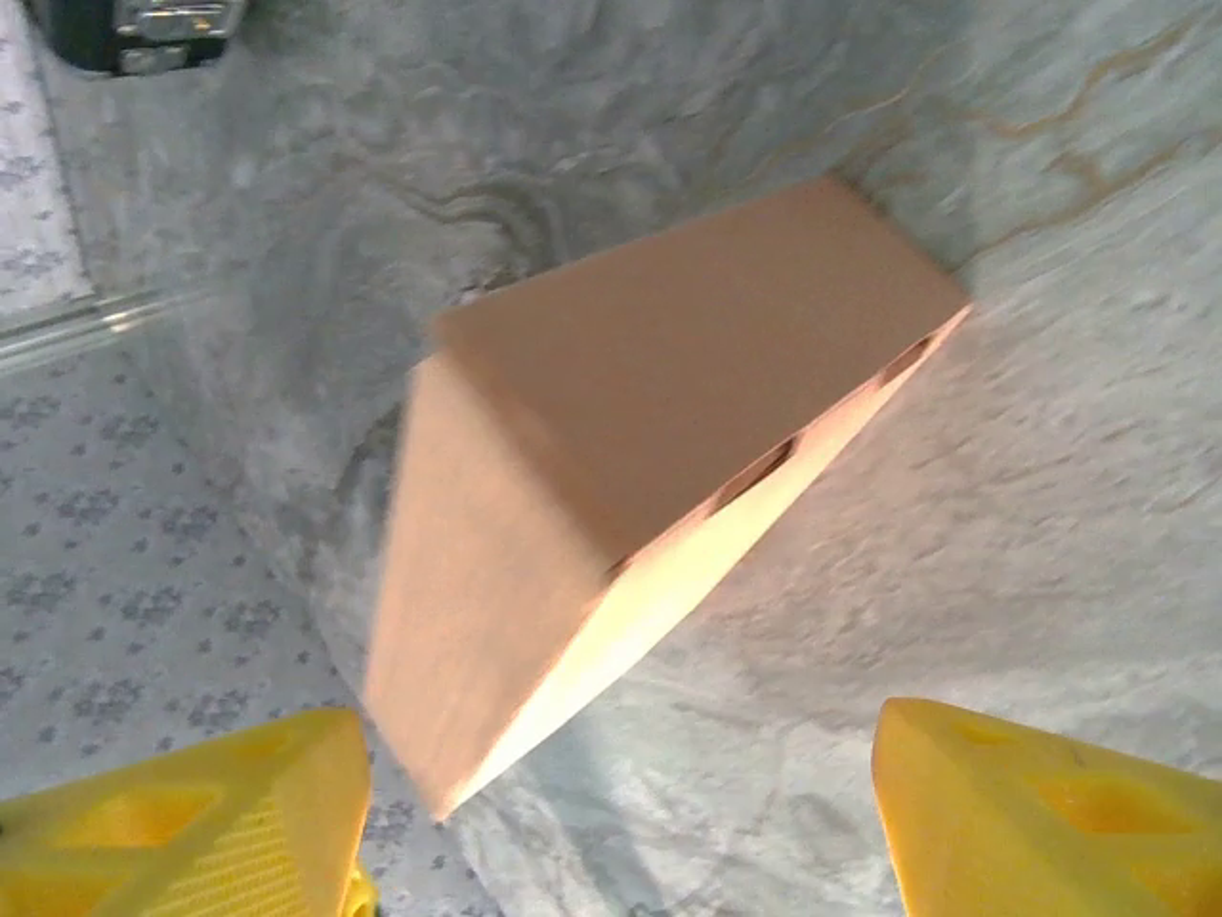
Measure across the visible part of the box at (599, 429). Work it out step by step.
Actual size ~ 14.8 cm
Opposite edges: (369, 660), (843, 186)
Size in pixels = sqrt((843 - 369)**2 + (660 - 186)**2) = 670 px
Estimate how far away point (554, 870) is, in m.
0.494
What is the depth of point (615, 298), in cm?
11.0
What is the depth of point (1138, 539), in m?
0.144
